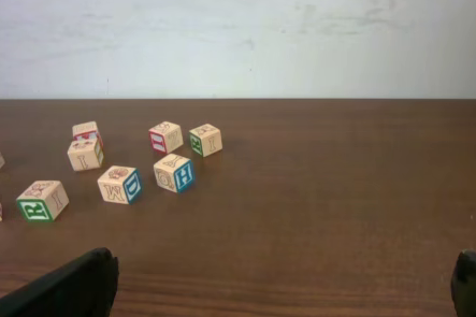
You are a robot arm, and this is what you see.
**Estimate how much forward motion is left before the fingertips come level with the green block at <33, 209>. Measure in inches. Just the number.**
8.6

**Is the green block at <33, 209> sitting left or right of the fingertips?**
left

